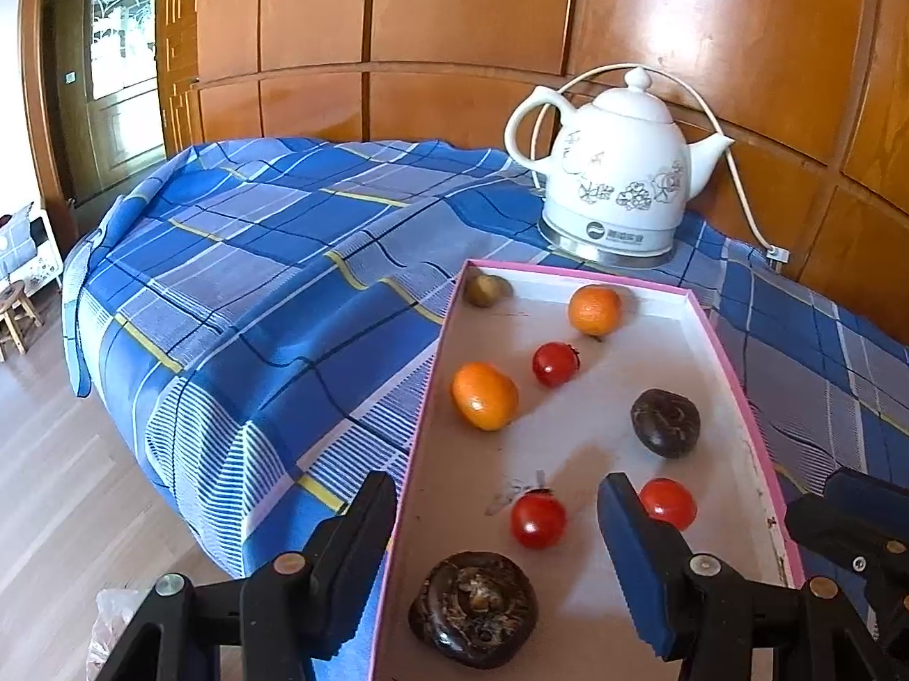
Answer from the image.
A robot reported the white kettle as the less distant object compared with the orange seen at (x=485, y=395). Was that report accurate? no
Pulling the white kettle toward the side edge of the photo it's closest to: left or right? right
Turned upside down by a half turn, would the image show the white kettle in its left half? yes
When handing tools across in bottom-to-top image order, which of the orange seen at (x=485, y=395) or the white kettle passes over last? the white kettle
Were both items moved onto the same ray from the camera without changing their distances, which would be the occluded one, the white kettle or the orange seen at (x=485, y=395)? the white kettle
